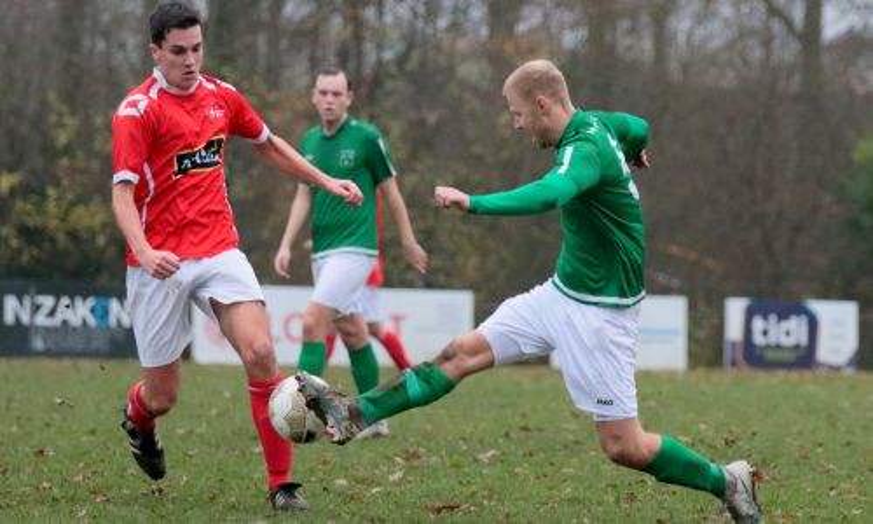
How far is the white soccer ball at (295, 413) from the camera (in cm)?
1150.8
